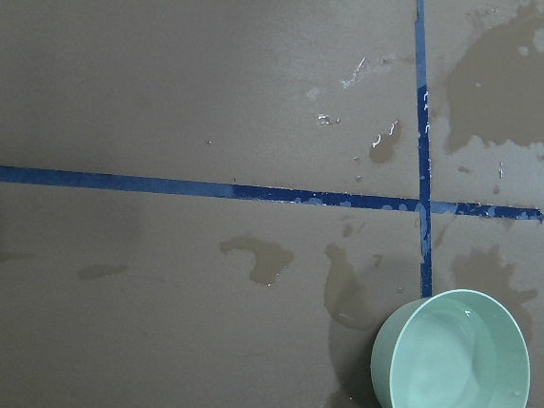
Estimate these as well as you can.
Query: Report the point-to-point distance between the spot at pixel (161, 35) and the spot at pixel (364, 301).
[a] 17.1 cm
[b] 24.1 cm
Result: [b]
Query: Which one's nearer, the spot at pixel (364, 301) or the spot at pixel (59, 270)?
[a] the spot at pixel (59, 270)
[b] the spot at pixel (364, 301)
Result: [a]
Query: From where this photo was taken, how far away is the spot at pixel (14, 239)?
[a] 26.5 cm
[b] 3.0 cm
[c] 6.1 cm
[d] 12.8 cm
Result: [a]
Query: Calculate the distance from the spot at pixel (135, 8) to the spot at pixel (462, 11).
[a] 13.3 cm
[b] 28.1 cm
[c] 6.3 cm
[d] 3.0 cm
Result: [b]
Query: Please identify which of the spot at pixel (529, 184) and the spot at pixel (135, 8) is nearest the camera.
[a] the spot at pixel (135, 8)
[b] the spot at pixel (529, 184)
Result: [a]
